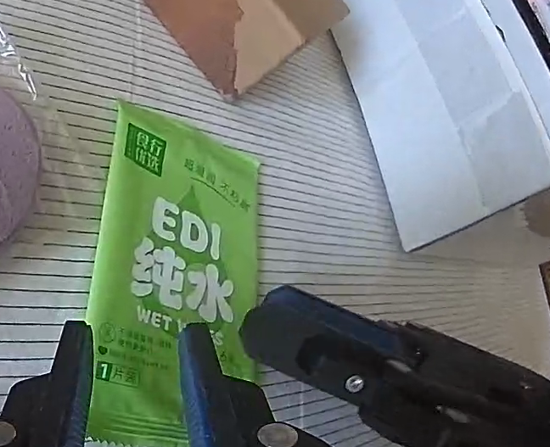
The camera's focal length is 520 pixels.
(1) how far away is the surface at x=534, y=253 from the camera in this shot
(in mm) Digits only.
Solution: 416
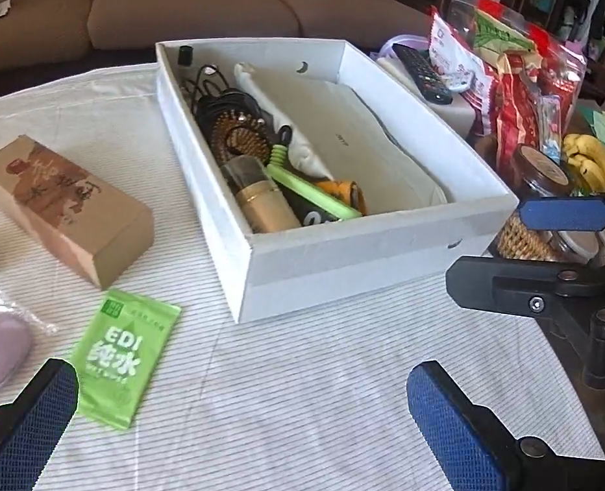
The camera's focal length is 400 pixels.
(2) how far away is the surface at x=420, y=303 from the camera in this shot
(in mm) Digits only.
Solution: 406
